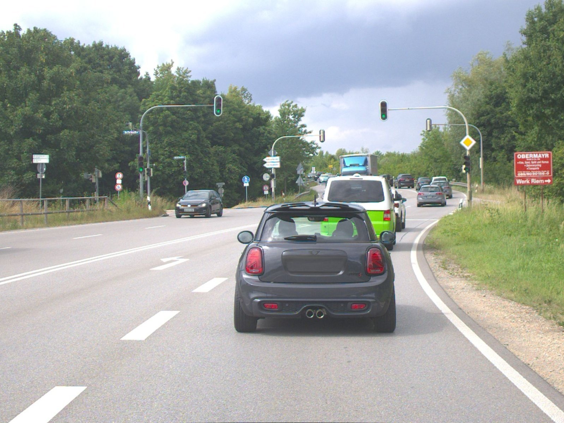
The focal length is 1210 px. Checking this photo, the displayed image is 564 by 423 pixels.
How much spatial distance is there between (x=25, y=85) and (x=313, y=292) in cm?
5443

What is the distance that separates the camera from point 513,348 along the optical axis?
12269 mm

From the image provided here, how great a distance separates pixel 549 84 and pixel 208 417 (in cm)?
5008

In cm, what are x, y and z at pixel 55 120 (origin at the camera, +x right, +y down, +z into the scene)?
(-1188, -472, 6324)

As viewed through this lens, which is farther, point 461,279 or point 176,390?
point 461,279

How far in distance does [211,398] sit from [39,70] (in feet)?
189

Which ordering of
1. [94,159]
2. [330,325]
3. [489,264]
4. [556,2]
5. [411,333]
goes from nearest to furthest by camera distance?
[330,325], [411,333], [489,264], [556,2], [94,159]

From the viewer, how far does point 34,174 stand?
207 ft

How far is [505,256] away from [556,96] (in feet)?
104

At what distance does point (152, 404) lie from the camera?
345 inches

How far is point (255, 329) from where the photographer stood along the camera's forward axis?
12.5 meters

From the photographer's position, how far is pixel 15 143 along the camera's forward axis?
63.4m

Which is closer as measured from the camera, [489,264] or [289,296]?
[289,296]

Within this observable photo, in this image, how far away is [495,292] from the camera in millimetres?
18650

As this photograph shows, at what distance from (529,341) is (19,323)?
5.80 meters

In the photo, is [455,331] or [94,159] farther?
[94,159]

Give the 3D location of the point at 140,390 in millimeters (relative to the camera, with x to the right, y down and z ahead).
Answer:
(-1081, 1366, 9264)

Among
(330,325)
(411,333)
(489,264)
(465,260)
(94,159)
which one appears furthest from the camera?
(94,159)

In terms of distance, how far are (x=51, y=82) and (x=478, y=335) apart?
5552 cm

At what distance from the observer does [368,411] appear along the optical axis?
8491 millimetres

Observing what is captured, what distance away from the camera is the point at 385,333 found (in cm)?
1270

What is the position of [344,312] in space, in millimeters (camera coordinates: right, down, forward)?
(626, 1007, 12166)

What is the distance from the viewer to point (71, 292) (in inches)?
718
